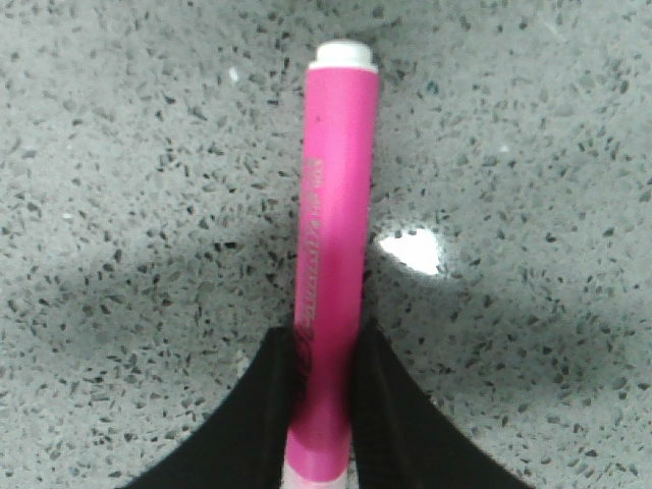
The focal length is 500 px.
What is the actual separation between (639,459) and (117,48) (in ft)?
0.512

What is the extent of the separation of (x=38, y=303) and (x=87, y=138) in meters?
0.040

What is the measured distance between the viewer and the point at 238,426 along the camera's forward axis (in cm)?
7.4

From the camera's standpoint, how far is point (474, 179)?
0.372 ft

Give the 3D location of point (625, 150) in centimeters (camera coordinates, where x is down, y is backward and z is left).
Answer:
(-1.7, -11.3, -6.6)

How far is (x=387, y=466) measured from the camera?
71 mm

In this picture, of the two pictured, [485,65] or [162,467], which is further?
[485,65]

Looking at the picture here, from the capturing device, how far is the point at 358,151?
0.092 m

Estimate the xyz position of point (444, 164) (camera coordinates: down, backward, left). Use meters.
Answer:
(-0.013, -0.113, -0.026)

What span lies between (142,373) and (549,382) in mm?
97

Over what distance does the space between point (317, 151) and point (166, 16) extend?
1.83 inches

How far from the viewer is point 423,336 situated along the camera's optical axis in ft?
0.392

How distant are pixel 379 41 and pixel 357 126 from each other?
0.092 feet

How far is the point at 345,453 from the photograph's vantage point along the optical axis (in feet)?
0.352

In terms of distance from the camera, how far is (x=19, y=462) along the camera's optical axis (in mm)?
124

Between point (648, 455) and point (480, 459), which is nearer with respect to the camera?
point (480, 459)

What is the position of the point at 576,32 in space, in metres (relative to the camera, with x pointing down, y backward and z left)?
(-0.041, -0.109, -0.053)

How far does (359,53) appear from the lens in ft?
0.299

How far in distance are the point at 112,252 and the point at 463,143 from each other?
83 mm

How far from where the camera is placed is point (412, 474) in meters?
0.064
